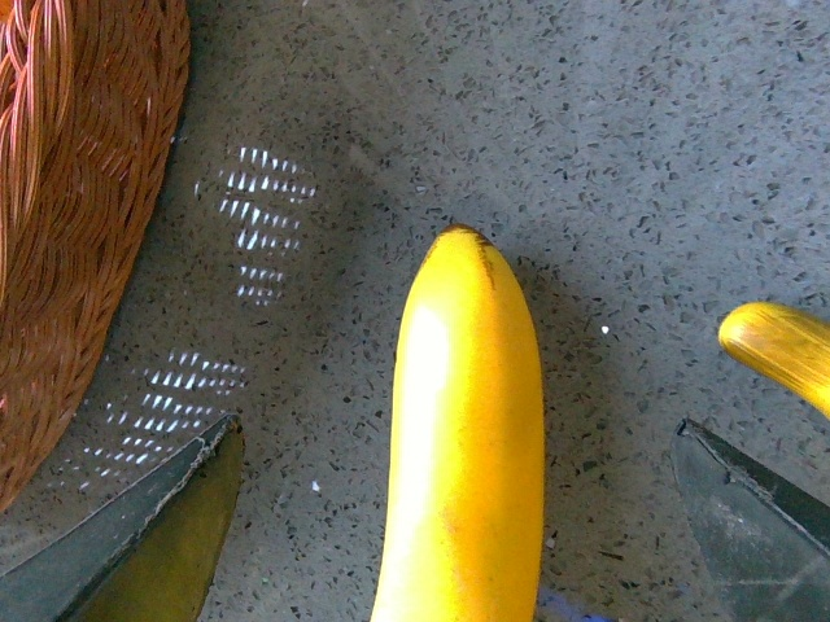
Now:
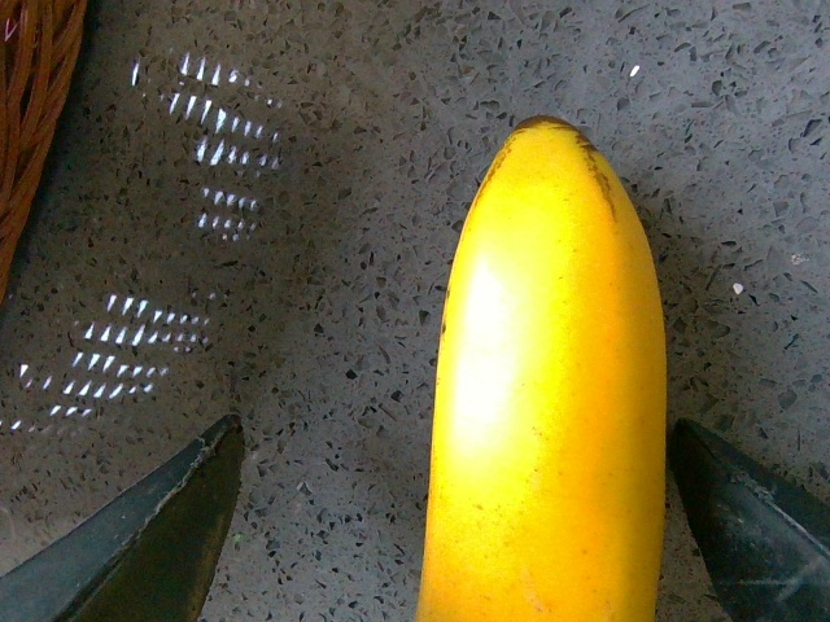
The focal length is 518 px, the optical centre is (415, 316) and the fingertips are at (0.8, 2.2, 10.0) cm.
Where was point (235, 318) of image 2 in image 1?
[265, 361]
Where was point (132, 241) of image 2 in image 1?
[194, 309]
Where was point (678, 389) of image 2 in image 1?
[570, 401]
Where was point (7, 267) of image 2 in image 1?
[106, 330]
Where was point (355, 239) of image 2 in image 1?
[349, 303]
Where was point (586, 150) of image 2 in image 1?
[481, 246]
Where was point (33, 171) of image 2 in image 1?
[128, 262]
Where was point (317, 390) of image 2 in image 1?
[323, 412]
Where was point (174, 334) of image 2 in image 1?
[218, 379]
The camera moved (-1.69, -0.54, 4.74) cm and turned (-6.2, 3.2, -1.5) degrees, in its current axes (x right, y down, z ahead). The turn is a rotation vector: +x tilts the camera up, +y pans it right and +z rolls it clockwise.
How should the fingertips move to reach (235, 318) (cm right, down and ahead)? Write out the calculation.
In image 1: (265, 361)
Lens distortion: small
With the camera's turn undone = (265, 361) rotated by (6.2, -3.2, 1.5) degrees = (233, 301)
Shift in y = 301 - 318 = -17 px
Pixels from centre = 301 - 316 = -15 px
Depth = (focal length × move down - pixels from centre × move ahead) / shift = (518 × (-0.54) - (-15) × 4.74) / (-17) = (-279.72 - (-71.1)) / (-17) = -208.62 / (-17) = 12.3 cm
Right of the camera = (x - centre x) × depth / focal length = (235 - 415) × 12.3 / 518 = -4.3 cm
Down from the camera = (y - centre y) × depth / focal length = (318 - 316) × 12.3 / 518 = 0.0 cm
From the fingertips = (right, down, depth) - fingertips = (-4.3, 0.0, 12.3) - (0.8, 2.2, 10.0) = (-5.1, -2.2, 2.3) cm
Would closing now pinch that exact spot? no
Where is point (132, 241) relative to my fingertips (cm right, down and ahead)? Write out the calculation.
In image 1: (194, 309)
Lens distortion: small
With the camera's turn undone = (194, 309) rotated by (6.2, -3.2, 1.5) degrees = (158, 245)
Shift in x = 158 - 132 = 26 px
Pixels from centre = 158 - 415 = -257 px
Depth = (focal length × move right - pixels from centre × move ahead) / shift = (518 × (-1.69) - (-257) × 4.74) / 26 = (-875.42 - (-1218.18)) / 26 = 342.76 / 26 = 13.2 cm
Right of the camera = (x - centre x) × depth / focal length = (132 - 415) × 13.2 / 518 = -7.2 cm
Down from the camera = (y - centre y) × depth / focal length = (241 - 316) × 13.2 / 518 = -1.9 cm
From the fingertips = (right, down, depth) - fingertips = (-7.2, -1.9, 13.2) - (0.8, 2.2, 10.0) = (-8.0, -4.1, 3.2) cm
Would closing now pinch that exact spot? no
